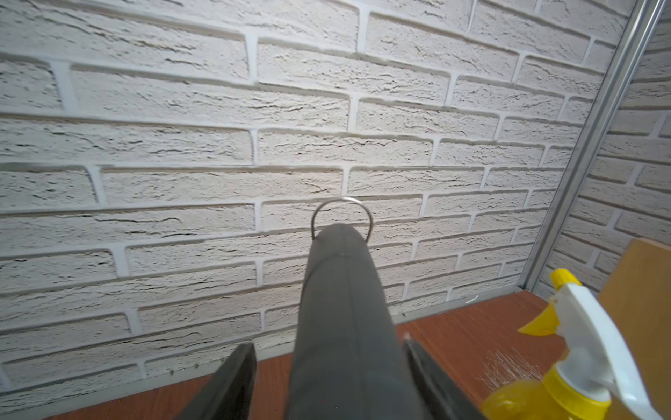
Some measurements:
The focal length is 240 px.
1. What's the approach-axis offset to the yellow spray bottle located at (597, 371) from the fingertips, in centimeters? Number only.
2.9
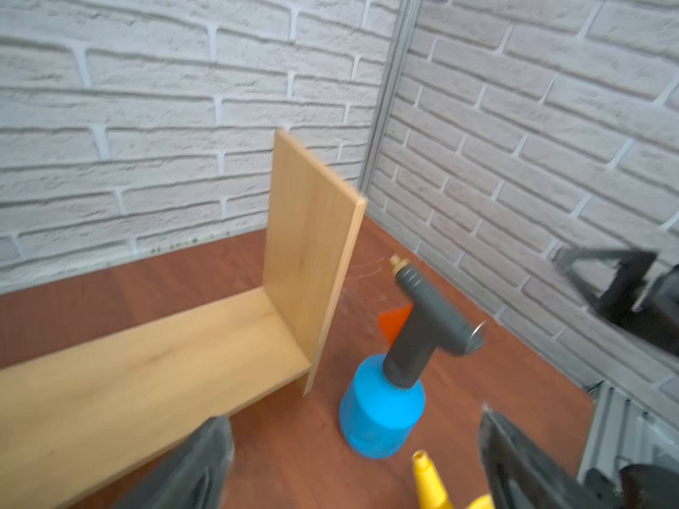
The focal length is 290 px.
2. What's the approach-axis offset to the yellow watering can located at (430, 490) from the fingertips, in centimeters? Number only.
9.6
